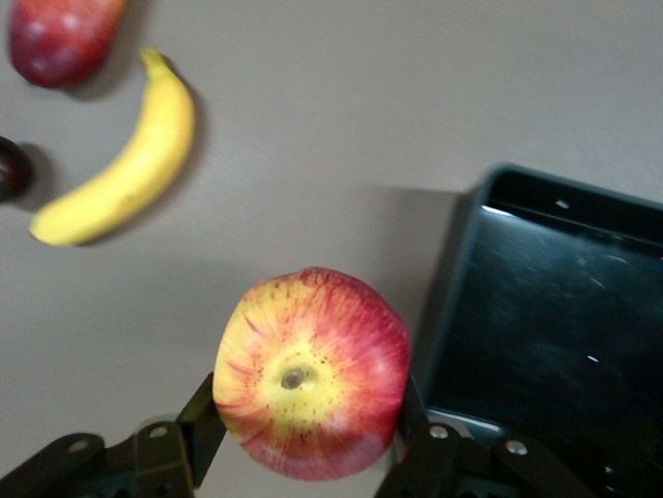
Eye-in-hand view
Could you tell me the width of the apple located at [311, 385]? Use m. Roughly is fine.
0.06 meters
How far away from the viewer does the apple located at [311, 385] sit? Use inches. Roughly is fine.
About 5 inches.
